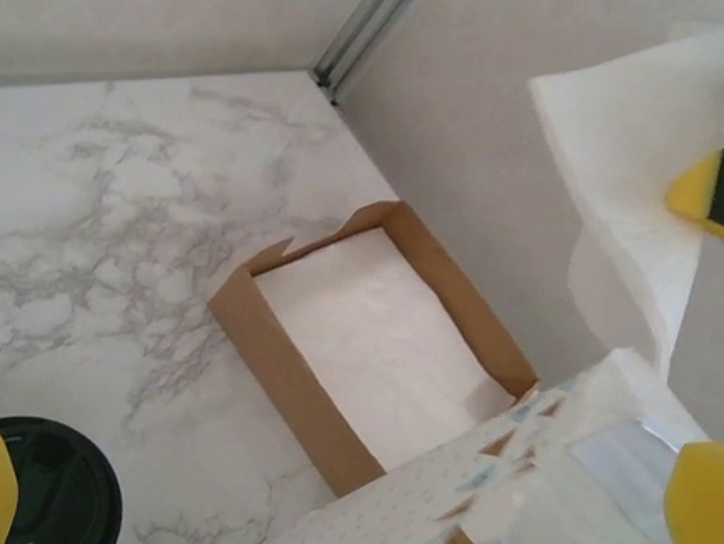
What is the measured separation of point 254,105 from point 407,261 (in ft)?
0.71

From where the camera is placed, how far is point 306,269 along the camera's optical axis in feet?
1.71

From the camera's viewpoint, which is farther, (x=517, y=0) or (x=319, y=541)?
(x=517, y=0)

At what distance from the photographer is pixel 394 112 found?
767 mm

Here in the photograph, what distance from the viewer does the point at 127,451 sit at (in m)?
0.38

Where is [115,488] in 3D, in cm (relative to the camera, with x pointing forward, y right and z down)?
(30.5, -11.7, 10.3)

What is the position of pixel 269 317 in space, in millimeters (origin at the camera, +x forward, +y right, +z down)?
(436, -62, 31)

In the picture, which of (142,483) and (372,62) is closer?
(142,483)

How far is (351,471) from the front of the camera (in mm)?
436

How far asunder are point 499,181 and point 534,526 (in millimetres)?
579

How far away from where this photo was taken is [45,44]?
19.66 inches

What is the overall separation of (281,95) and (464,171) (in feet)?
0.71

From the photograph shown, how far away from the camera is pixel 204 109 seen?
59.3 centimetres

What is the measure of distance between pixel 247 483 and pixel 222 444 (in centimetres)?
2.9

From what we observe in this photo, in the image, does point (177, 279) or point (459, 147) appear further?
point (459, 147)

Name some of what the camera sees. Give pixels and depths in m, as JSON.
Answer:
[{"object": "tray", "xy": [277, 389], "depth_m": 0.456}]

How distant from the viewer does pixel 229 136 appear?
1.947 feet

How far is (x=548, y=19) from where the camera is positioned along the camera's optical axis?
63.4 centimetres
